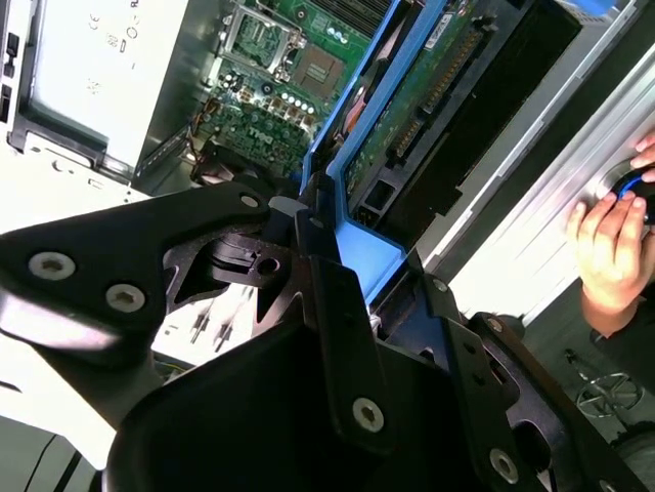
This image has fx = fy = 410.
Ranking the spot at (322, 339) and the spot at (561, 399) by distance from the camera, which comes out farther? The spot at (561, 399)
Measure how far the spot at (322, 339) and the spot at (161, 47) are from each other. Around 25.3 cm
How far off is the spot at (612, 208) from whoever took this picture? Around 45.3 cm
